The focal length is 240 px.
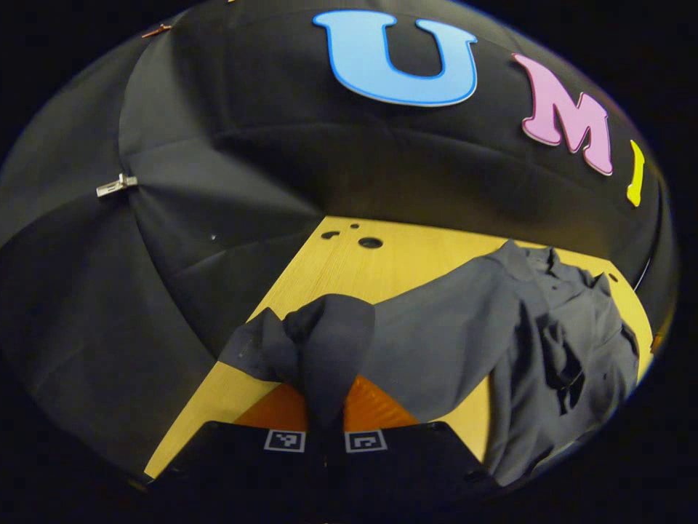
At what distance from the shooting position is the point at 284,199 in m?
0.587

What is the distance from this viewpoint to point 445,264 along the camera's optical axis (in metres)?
0.453

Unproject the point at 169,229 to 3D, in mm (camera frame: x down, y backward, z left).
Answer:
(-95, -444, 439)

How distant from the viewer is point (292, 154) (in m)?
0.492

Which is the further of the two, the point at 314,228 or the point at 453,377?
the point at 314,228

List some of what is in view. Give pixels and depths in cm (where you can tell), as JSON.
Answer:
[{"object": "cuff", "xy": [316, 338]}, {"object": "shirt", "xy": [560, 343]}, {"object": "table", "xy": [328, 269], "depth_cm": 44.3}]

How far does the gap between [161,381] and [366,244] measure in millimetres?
698

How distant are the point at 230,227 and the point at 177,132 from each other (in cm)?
33.8

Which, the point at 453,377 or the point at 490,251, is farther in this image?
the point at 490,251

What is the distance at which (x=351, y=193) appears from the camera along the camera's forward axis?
0.580 meters

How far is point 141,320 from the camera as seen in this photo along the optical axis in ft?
1.233

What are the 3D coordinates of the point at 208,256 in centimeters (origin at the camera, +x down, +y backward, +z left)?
(-1.9, -54.1, 37.4)

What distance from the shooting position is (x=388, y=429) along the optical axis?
67mm

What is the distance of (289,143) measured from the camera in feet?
1.529

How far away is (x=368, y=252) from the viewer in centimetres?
49.0

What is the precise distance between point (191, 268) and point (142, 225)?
0.190 meters

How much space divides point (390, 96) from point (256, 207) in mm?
448
